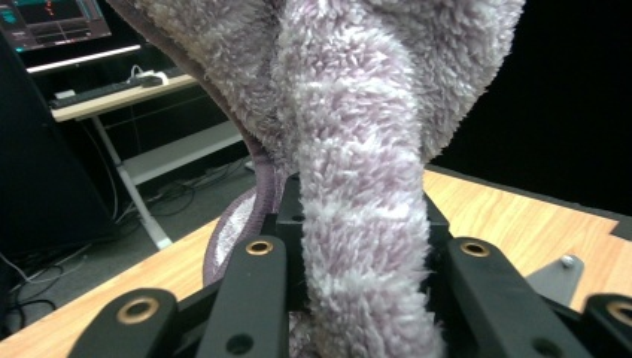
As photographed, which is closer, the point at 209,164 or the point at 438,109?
the point at 438,109

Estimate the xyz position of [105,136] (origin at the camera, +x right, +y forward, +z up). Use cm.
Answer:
(-99.3, 151.7, 20.0)

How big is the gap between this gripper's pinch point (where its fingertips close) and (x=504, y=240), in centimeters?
39.5

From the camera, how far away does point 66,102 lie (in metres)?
1.292

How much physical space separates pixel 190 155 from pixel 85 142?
511mm

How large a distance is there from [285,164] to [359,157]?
1.86 inches

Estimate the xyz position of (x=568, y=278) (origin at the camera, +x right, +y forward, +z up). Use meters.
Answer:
(0.130, 0.164, -0.051)

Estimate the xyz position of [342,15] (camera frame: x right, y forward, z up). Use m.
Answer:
(0.006, 0.071, 0.036)

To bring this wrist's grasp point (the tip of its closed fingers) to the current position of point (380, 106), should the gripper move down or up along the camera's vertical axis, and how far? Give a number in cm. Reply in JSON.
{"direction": "up", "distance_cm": 2.2}

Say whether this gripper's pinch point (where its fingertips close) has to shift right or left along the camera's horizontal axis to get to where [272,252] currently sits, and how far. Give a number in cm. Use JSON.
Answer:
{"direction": "left", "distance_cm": 2.0}

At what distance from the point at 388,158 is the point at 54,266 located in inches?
79.28

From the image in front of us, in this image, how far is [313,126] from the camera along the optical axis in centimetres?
7.1

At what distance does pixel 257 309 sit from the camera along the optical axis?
55mm

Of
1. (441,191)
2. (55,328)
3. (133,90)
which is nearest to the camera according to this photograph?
(55,328)

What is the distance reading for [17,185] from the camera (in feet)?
4.436

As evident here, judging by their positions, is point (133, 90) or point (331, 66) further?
point (133, 90)

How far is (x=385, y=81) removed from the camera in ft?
0.231

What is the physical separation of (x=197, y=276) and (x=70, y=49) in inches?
55.48

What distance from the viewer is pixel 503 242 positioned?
0.417 metres

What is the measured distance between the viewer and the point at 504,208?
1.560 ft

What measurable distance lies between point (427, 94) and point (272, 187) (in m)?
0.058

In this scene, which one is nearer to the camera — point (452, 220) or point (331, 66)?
point (331, 66)

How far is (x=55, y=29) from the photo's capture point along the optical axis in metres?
1.297

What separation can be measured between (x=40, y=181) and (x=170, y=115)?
2.093 feet

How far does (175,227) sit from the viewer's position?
171.0cm

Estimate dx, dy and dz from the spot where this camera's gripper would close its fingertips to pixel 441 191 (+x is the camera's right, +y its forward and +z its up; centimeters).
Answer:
(20.1, 42.4, -1.5)

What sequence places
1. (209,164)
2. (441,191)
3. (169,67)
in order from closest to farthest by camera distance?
(441,191), (169,67), (209,164)
